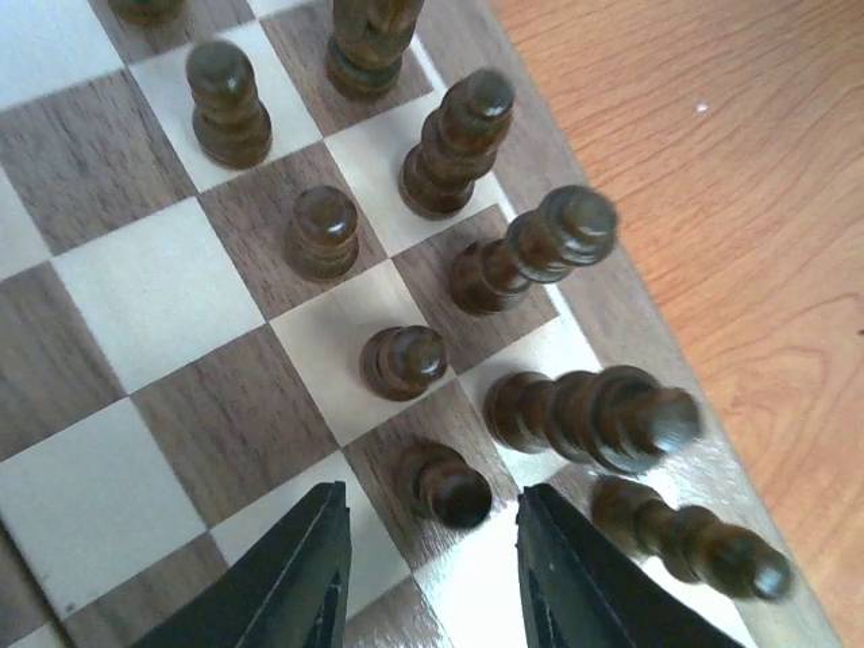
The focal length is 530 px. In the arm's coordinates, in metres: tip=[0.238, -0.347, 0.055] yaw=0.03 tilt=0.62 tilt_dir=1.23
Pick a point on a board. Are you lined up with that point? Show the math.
Board: pixel (181, 394)
Spot straight below the gripper: (435, 518)
Offset right in the picture ≈ -0.047 m
Offset up in the picture ≈ 0.023 m
Picture right, in the arm's axes = (cos(yaw), sin(yaw)) = (cos(0.03), sin(0.03)) = (1.000, 0.030)
Picture up, in the arm's axes = (-sin(yaw), cos(yaw)) = (-0.030, 1.000)
Move = offset right × picture right + offset up × picture up = -0.047 × (1.000, 0.030) + 0.023 × (-0.030, 1.000) = (-0.048, 0.022) m
Target = tip + move = (0.238, -0.347) + (-0.048, 0.022) = (0.190, -0.325) m
Length of the move = √((-0.048)² + 0.022²) = 0.053 m
Lined up (within 0.02 m)? 0.053 ≥ 0.02, so no
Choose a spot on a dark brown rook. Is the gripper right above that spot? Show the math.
Dark brown rook: pixel (699, 547)
Spot straight below the gripper: (435, 518)
Offset right in the picture ≈ 0.045 m
Offset up in the picture ≈ -0.005 m
Picture right, in the arm's axes = (cos(yaw), sin(yaw)) = (cos(0.03), sin(0.03)) = (1.000, 0.030)
Picture up, in the arm's axes = (-sin(yaw), cos(yaw)) = (-0.030, 1.000)
Move = offset right × picture right + offset up × picture up = 0.045 × (1.000, 0.030) + (-0.005) × (-0.030, 1.000) = (0.045, -0.004) m
Target = tip + move = (0.238, -0.347) + (0.045, -0.004) = (0.283, -0.351) m
Length of the move = √(0.045² + (-0.004)²) = 0.045 m
Lined up (within 0.02 m)? 0.045 ≥ 0.02, so no
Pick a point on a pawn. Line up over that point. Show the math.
Pawn: pixel (232, 127)
Spot straight below the gripper: (435, 518)
Offset right in the picture ≈ -0.038 m
Offset up in the picture ≈ 0.072 m
Picture right, in the arm's axes = (cos(yaw), sin(yaw)) = (cos(0.03), sin(0.03)) = (1.000, 0.030)
Picture up, in the arm's axes = (-sin(yaw), cos(yaw)) = (-0.030, 1.000)
Move = offset right × picture right + offset up × picture up = -0.038 × (1.000, 0.030) + 0.072 × (-0.030, 1.000) = (-0.040, 0.071) m
Target = tip + move = (0.238, -0.347) + (-0.040, 0.071) = (0.198, -0.276) m
Length of the move = √((-0.040)² + 0.071²) = 0.081 m
Already lined up (within 0.02 m)? 0.081 ≥ 0.02, so no
